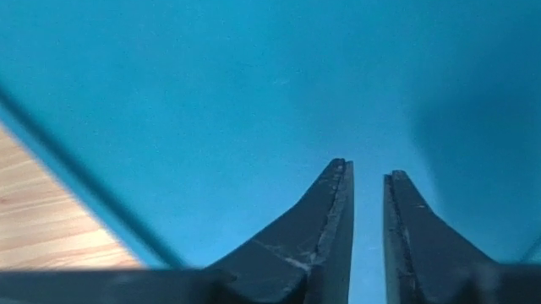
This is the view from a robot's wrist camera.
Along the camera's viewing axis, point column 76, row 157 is 0.241m out.
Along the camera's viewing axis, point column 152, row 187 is 0.224m out.
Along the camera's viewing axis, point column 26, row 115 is 0.251m out.
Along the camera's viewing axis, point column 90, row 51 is 0.230m out.
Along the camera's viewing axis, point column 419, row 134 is 0.170m out.
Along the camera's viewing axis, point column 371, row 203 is 0.181m out.
